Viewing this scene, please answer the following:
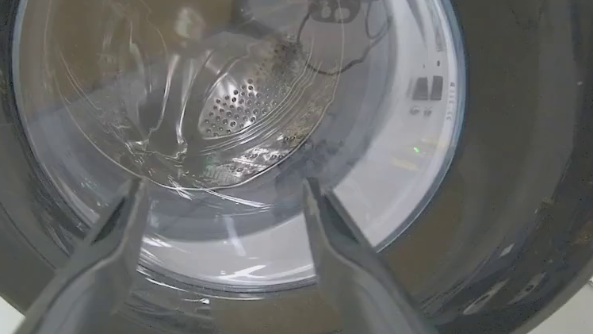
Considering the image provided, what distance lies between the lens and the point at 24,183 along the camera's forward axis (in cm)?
28.6

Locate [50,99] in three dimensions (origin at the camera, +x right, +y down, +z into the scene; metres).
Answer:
(-0.203, -0.056, 0.291)

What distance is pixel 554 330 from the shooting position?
79.2 cm

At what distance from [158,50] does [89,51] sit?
0.056 meters

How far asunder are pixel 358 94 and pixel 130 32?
212 mm

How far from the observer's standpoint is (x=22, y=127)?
0.282 meters

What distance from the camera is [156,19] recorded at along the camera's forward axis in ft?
1.011

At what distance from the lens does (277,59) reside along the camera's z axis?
0.361 metres

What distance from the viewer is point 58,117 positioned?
29.9 centimetres

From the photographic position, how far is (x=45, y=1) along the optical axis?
25.8 centimetres

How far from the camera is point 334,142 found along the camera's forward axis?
0.394 metres

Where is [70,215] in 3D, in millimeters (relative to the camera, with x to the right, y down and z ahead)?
(-194, 42, 306)

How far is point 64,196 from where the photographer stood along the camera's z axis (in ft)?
1.014

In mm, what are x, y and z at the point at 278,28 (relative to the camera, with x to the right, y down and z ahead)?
(-17, -124, 348)
